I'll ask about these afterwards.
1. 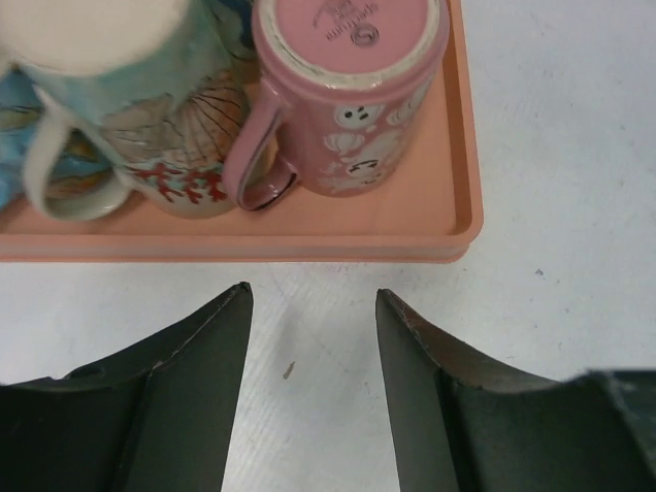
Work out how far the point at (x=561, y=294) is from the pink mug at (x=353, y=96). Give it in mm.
209 millimetres

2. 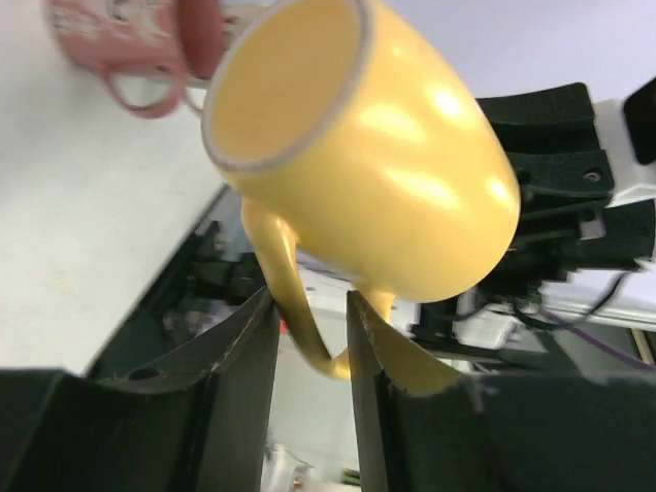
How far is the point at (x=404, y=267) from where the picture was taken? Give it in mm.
136 millimetres

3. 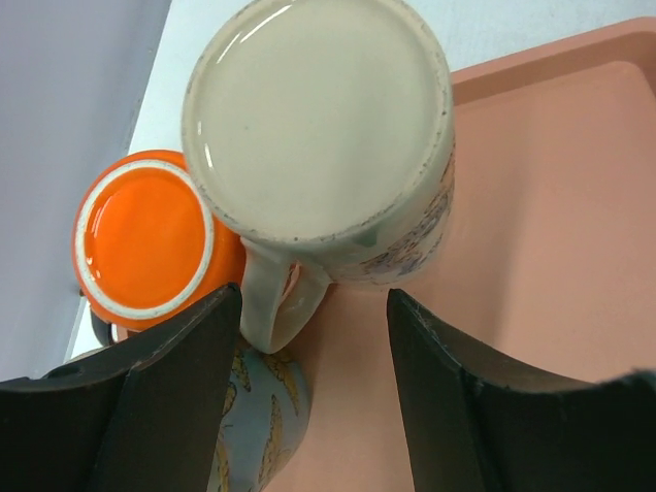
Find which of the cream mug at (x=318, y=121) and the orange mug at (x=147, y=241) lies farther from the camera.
the orange mug

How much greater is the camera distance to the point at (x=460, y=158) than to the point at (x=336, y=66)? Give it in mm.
130 millimetres

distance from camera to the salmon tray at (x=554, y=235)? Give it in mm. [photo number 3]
217 millimetres

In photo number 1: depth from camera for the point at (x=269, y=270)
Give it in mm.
279 millimetres

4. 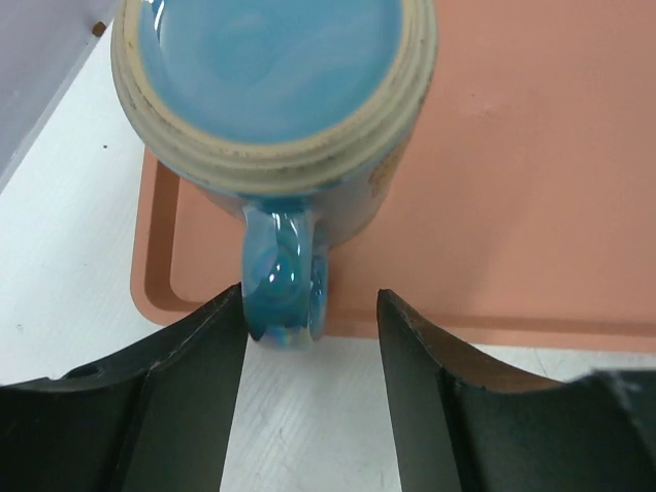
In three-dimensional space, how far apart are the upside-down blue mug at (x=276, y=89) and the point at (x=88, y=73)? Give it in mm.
206 millimetres

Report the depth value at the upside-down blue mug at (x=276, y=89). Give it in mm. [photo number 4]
95 millimetres

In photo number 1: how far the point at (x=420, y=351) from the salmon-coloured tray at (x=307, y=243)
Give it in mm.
171 millimetres

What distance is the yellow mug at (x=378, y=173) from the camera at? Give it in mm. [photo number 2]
107 millimetres

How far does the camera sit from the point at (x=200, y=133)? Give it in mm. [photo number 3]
111 millimetres

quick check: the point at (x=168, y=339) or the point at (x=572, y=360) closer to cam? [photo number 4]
the point at (x=168, y=339)

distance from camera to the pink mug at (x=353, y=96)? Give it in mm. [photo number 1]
167 millimetres

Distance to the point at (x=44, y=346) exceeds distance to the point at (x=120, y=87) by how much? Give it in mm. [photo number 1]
119 millimetres

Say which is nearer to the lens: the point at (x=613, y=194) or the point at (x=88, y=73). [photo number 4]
the point at (x=613, y=194)

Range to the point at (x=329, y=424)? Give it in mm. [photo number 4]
211 millimetres

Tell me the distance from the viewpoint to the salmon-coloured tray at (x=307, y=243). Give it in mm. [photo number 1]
253 millimetres

